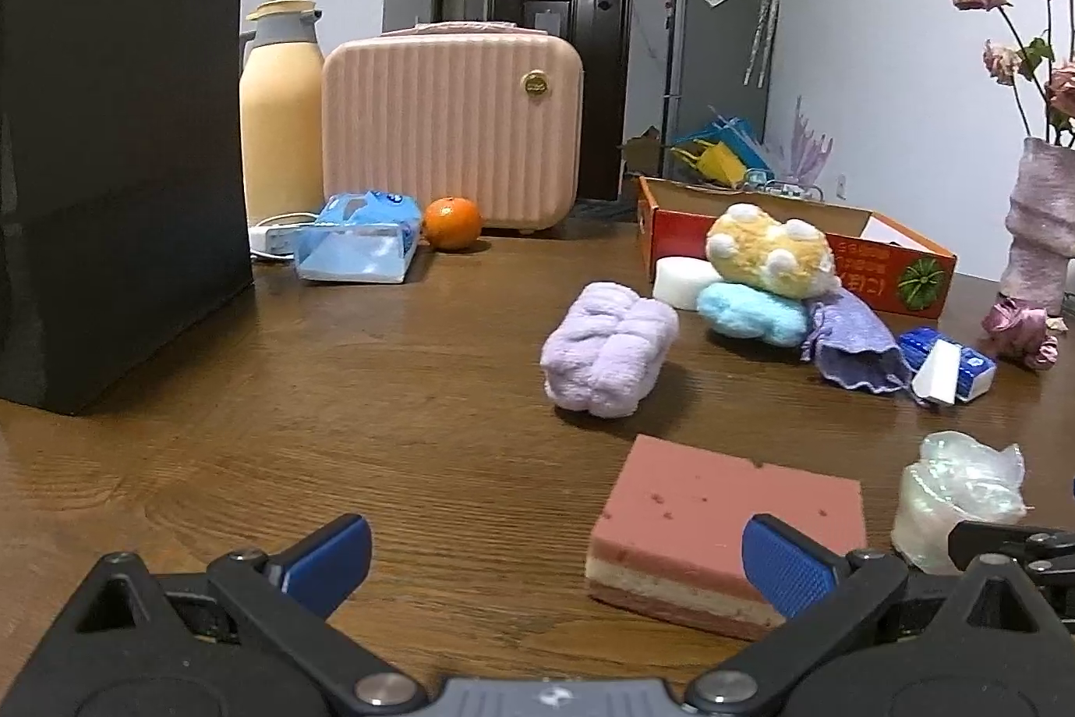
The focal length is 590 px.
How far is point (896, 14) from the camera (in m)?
1.323
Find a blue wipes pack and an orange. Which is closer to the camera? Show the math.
Blue wipes pack: at (358, 236), depth ~ 47.9 cm
Orange: at (451, 221), depth ~ 58.4 cm
Depths: 47.9 < 58.4
Closer: blue wipes pack
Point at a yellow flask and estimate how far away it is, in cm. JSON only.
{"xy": [281, 112], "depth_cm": 61.5}
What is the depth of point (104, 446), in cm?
25.8
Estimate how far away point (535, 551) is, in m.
0.228
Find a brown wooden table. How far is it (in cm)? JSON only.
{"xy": [342, 401], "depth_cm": 32.3}
